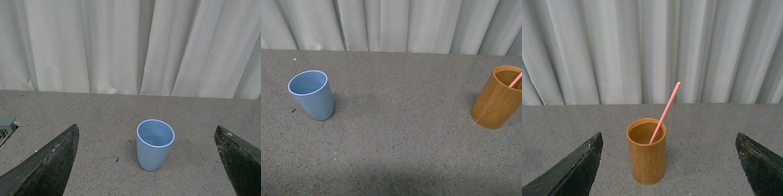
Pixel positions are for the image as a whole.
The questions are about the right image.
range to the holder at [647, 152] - 12.1 inches
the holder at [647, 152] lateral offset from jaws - Left by 0.7 inches
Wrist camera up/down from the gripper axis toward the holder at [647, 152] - Down
